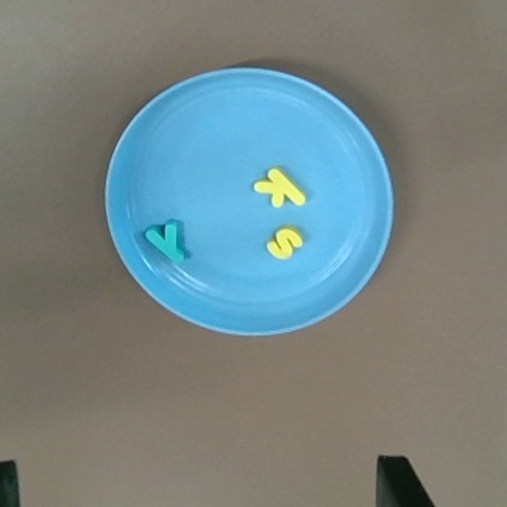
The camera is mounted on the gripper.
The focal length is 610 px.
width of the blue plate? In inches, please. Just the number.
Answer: 7.8
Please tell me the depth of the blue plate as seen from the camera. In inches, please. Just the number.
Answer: 17.9
